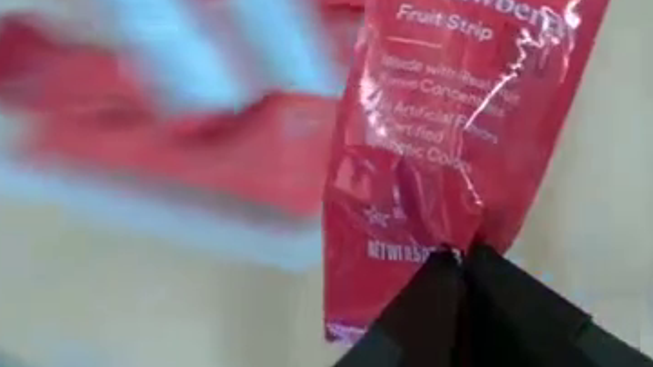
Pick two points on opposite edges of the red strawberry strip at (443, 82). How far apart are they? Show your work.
Actual span ≈ 3.8 cm
Edges: (352, 55), (564, 118)
Span in the image = √((564 − 352)² + (118 − 55)²) = 221 px
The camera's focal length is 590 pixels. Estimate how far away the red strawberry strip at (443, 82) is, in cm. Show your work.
Distance = focal length × actual span / span in the image = 590 × 3.8 / 221 = 10.1 cm
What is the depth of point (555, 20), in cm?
9.7
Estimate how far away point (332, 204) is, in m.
0.104
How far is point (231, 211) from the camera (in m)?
0.246
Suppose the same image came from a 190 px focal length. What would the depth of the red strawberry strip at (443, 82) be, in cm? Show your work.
Distance = focal length × actual span / span in the image = 190 × 3.8 / 221 = 3.3 cm
